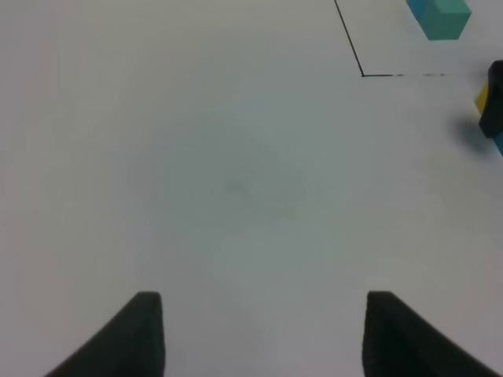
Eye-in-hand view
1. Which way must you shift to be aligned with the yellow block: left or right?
right
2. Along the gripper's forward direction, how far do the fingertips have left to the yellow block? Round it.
36cm
